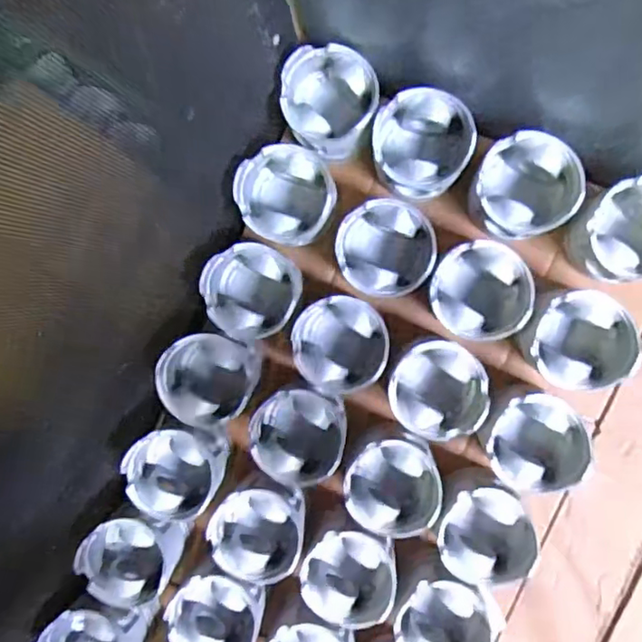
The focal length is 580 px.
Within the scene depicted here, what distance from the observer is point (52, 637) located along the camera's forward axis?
0.610m

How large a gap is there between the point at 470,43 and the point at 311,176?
0.624 feet

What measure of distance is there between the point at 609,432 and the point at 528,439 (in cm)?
9.6

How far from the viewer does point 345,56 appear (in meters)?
0.540

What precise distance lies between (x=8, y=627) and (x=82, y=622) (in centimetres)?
11.1

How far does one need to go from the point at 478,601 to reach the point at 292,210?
1.413 ft

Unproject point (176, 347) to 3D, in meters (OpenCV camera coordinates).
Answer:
(-0.141, 0.025, 0.567)

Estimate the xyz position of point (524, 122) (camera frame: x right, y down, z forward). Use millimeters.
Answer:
(196, -191, 555)

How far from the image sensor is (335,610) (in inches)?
22.66

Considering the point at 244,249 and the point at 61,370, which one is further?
the point at 244,249

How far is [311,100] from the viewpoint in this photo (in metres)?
0.586

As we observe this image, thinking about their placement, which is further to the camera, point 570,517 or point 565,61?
point 570,517

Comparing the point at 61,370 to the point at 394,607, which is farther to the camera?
the point at 394,607

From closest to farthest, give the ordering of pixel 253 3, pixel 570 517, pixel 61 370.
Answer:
1. pixel 253 3
2. pixel 61 370
3. pixel 570 517

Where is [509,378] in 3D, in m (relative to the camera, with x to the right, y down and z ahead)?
(0.204, 0.062, 0.631)

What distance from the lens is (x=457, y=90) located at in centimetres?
55.6

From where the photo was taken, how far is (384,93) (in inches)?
22.14

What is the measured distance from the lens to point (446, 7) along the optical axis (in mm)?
526

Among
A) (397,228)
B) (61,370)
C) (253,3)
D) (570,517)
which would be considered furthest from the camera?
(570,517)

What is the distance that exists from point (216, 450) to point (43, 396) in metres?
0.177

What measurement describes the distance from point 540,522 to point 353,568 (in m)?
0.204

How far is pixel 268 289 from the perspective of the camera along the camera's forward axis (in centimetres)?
61.4

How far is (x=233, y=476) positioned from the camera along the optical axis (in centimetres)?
63.8
